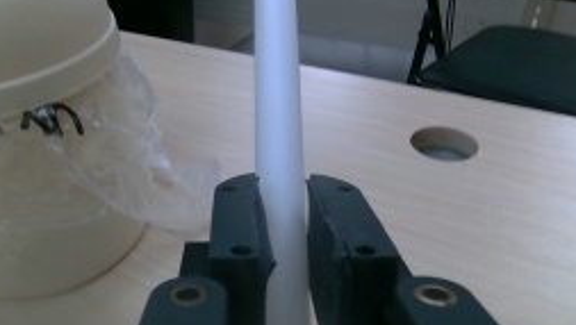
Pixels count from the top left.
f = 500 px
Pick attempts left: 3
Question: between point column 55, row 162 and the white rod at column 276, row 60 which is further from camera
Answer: point column 55, row 162

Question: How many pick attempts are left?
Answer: There are 3 pick attempts left.

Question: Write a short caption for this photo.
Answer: Gripper holding a white rod

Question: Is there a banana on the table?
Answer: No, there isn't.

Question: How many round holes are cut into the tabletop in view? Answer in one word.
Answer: One

